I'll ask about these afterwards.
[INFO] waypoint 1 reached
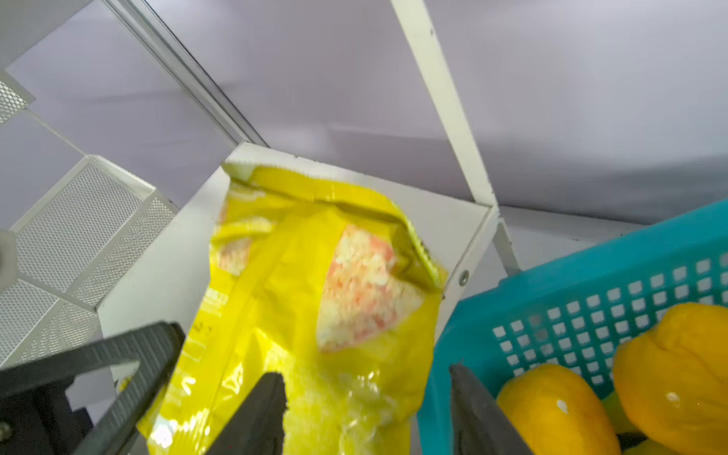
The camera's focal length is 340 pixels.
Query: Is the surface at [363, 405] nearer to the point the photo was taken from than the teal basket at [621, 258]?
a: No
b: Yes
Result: b
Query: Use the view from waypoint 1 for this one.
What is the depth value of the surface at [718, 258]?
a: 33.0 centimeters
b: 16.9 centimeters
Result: b
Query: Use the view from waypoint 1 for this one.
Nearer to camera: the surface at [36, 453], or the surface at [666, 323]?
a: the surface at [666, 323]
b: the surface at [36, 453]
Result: b
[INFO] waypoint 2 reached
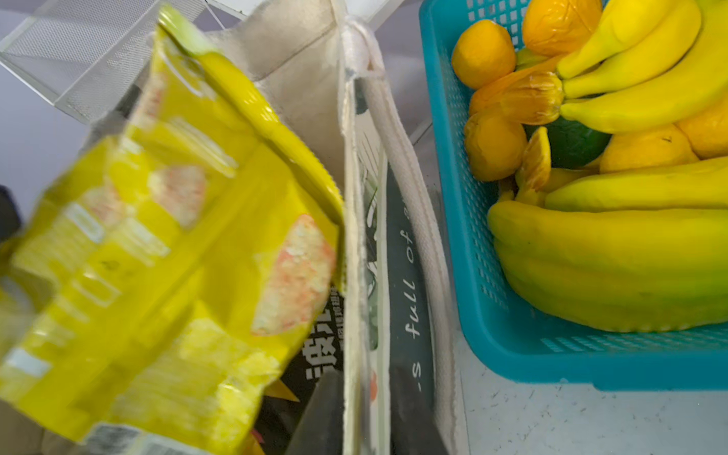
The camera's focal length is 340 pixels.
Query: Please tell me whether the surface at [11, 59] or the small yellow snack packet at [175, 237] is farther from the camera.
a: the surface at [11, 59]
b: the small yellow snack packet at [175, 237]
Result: a
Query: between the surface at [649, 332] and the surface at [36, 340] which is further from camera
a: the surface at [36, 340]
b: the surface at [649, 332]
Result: b
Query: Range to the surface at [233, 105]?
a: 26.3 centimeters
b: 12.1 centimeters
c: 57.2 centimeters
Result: b
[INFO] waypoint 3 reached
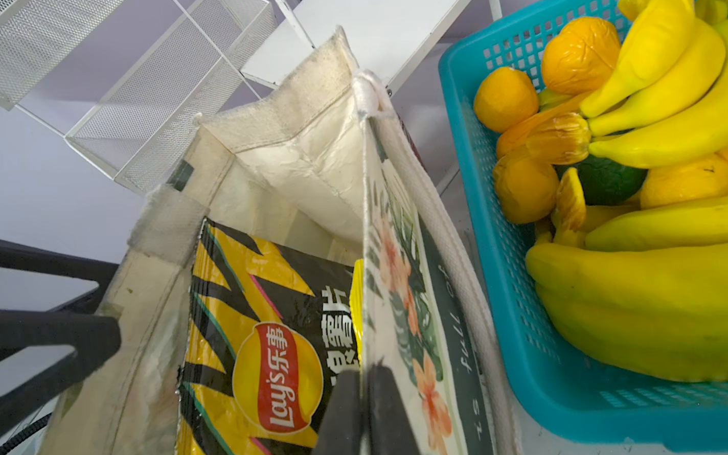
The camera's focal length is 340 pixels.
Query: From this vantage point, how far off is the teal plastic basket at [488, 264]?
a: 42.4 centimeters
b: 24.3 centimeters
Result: b
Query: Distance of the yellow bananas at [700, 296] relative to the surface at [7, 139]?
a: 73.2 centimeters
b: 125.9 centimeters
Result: a
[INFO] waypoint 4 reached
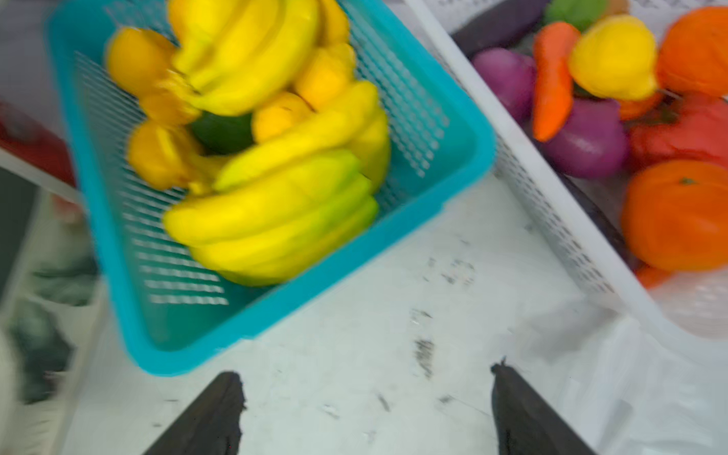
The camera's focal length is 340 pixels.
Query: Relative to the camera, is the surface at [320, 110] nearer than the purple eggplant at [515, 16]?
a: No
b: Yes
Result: b
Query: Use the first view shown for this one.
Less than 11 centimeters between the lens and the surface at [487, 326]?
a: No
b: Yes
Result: a
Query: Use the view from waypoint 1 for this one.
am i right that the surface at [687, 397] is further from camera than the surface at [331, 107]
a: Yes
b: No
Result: b
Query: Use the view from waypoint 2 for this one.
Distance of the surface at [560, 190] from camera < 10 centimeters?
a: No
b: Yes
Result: a
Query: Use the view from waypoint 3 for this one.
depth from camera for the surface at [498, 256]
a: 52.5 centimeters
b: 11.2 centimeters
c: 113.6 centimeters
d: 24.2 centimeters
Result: d
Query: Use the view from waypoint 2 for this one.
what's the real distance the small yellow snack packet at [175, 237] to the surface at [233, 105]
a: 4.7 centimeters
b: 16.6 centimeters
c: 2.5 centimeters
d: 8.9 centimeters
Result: a
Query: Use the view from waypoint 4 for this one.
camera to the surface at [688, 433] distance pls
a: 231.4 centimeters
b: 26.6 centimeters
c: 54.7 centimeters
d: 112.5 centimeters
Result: b
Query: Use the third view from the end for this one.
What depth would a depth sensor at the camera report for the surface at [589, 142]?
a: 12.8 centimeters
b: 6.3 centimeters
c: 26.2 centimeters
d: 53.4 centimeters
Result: c
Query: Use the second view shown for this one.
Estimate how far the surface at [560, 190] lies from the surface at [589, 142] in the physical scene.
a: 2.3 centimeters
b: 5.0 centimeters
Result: b
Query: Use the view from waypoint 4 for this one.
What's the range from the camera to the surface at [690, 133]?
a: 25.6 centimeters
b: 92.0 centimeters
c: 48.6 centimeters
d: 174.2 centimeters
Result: a
